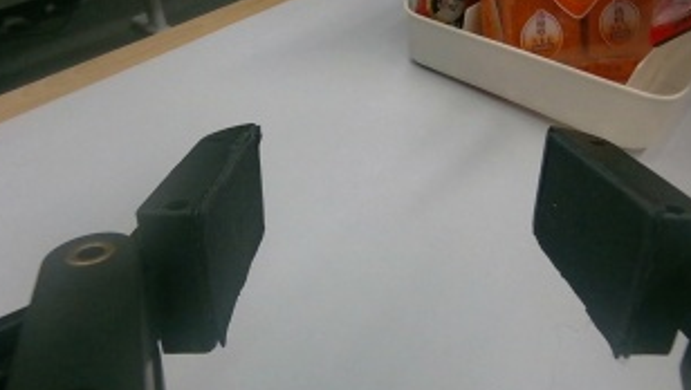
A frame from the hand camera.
| depth of the surface at (436,348) | 239 mm |
| depth reading for the surface at (133,122) | 371 mm |
| the surface at (638,28) depth (from camera) | 360 mm |
| lens-to-surface at (420,77) distance | 416 mm |
